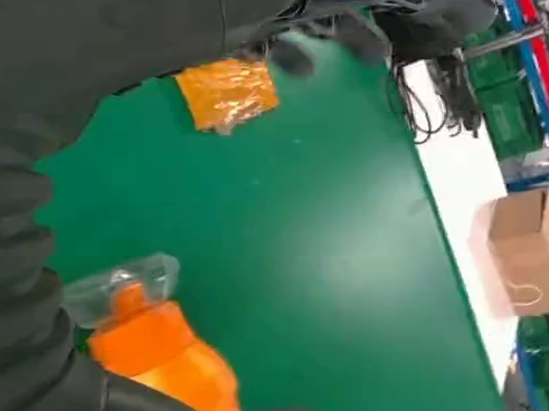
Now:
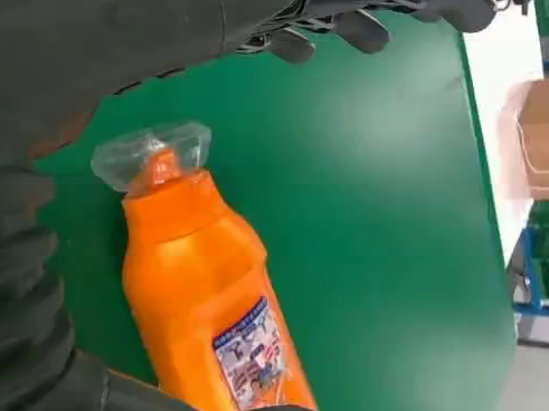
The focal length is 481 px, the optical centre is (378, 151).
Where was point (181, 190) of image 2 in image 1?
[148, 322]
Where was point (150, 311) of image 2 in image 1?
out of view
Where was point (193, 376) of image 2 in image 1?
out of view
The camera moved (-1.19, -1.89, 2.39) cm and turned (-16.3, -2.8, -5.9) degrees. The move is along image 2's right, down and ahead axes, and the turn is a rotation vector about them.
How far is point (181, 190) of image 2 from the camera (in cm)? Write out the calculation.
Match in image 1: (148, 322)
Lens distortion: small
Corrected for the turn = (148, 322) rotated by (16.3, 2.8, 5.9) degrees = (178, 155)
Parallax in y = 155 − 190 = -35 px
Pixels from centre = 155 − 151 = 4 px
Depth = (focal length × move down − pixels from centre × move ahead) / parallax = (481 × (-1.89) − 4 × 2.39) / (-35) = (-909.09 − 9.56) / (-35) = -918.65 / (-35) = 26.2 cm
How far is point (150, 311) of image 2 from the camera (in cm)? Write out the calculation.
Match in image 1: out of view, so can't triangulate
Estimated depth ≈ 26.0 cm
